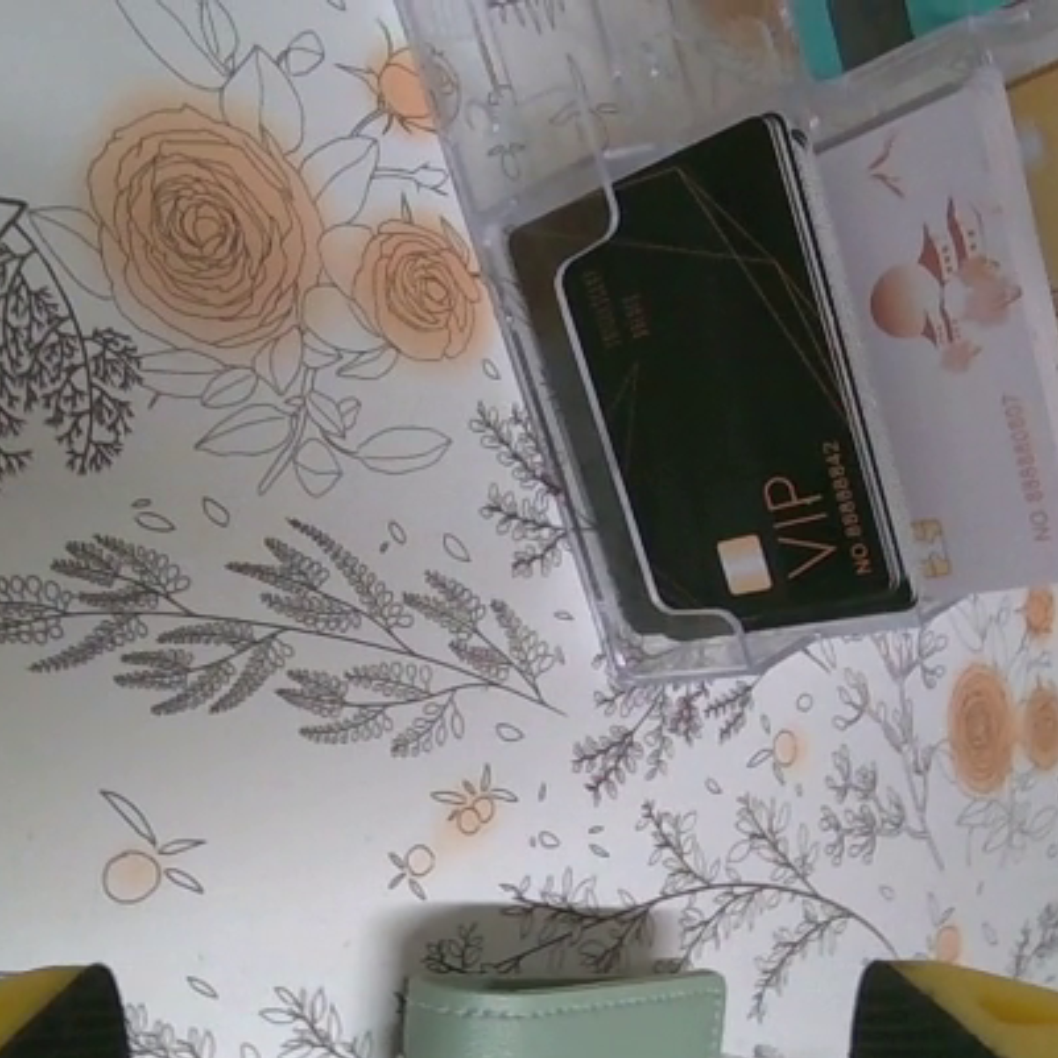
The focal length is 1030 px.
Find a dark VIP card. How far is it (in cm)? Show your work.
Pixel: (705, 331)
Opposite edges: (646, 171), (765, 626)
Size in the image = √((765 − 646)² + (626 − 171)²) = 470 px
True size ≈ 8.6 cm
Distance from the camera = focal length × true size / size in the image = 1030 × 8.6 / 470 = 18.8 cm
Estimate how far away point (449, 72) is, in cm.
19.9
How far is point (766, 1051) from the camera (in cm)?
24.1
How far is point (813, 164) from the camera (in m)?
0.172
